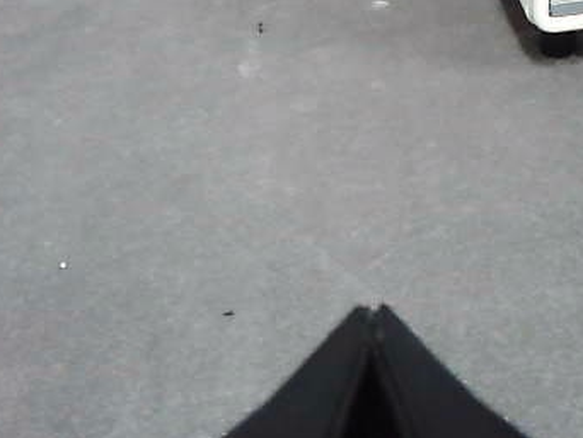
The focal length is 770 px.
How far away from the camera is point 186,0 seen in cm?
51.8

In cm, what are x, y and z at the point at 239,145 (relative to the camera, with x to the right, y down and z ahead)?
(-2.5, -3.5, 37.4)

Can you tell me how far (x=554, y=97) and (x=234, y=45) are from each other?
0.192 metres

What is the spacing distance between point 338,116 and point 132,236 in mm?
116

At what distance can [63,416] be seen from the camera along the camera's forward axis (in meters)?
0.267

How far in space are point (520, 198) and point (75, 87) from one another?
0.855 ft

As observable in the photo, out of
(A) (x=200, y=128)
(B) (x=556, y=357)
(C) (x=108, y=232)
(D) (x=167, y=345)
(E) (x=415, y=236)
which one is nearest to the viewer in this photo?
(B) (x=556, y=357)

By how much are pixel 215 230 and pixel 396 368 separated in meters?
0.227

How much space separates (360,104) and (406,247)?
0.362 ft

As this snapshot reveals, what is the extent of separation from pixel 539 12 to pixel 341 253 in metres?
0.160

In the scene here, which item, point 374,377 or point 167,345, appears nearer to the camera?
point 374,377

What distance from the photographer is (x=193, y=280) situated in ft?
1.006

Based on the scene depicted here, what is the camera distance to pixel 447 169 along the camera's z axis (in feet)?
1.093

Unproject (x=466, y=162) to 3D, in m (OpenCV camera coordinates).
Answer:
(0.077, -0.025, 0.335)

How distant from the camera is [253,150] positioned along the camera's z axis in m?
0.370

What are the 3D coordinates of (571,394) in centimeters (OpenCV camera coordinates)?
(8.7, 5.4, 23.6)

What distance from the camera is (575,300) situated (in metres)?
0.264

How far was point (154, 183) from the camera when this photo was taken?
361 millimetres

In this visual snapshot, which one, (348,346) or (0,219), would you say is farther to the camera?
(0,219)

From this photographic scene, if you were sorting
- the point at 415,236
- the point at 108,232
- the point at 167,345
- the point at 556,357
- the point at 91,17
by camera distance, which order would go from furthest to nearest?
the point at 91,17 → the point at 108,232 → the point at 415,236 → the point at 167,345 → the point at 556,357

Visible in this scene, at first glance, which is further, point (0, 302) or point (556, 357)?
point (0, 302)

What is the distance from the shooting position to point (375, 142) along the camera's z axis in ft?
1.175

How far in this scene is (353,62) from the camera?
1.381ft
